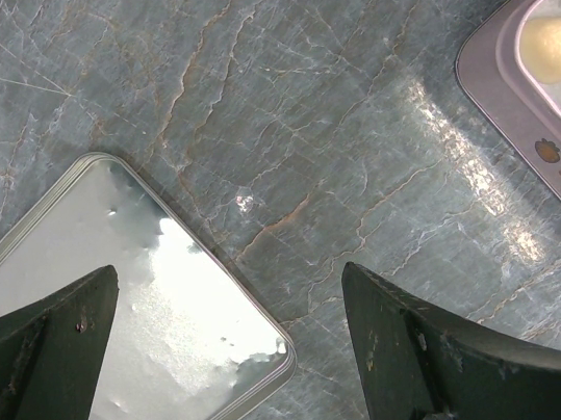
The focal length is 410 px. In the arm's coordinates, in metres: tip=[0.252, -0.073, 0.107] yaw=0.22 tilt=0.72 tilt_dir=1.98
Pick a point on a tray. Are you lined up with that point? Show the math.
Tray: at (197, 353)
Spot straight below the gripper: (258, 226)
Error right in the image ≈ -0.040 m
Error up in the image ≈ -0.086 m
Image right, in the arm's axes = (cos(yaw), sin(yaw)) = (cos(0.22), sin(0.22)) = (0.976, 0.218)
Image up, in the arm's axes = (-sin(yaw), cos(yaw)) = (-0.218, 0.976)
Move = error right × image right + error up × image up = -0.040 × (0.976, 0.218) + (-0.086) × (-0.218, 0.976) = (-0.020, -0.093) m
New position = tip + move = (0.252, -0.073) + (-0.020, -0.093) = (0.232, -0.166) m
Length of the move = √((-0.020)² + (-0.093)²) = 0.095 m
Lined up (within 0.02 m)? 0.095 ≥ 0.02, so no
